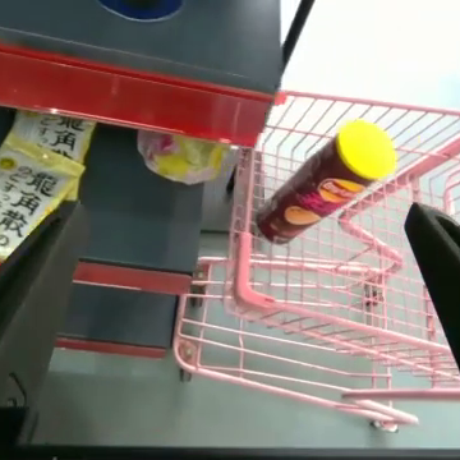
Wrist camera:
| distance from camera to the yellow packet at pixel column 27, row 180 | 62.8 centimetres |
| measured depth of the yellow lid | 41.6 centimetres |
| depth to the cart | 113.6 centimetres |
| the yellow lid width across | 6.5 centimetres |
